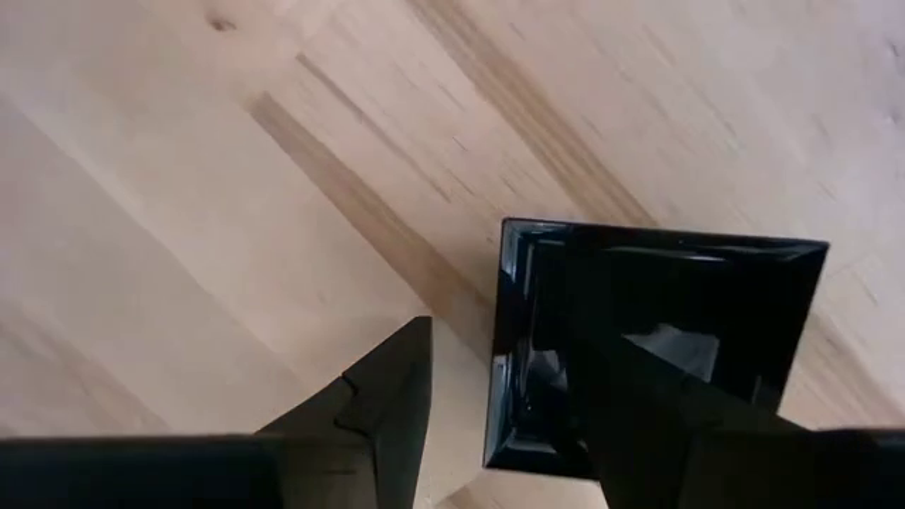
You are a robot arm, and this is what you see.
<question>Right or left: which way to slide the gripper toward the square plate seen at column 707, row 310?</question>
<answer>right</answer>
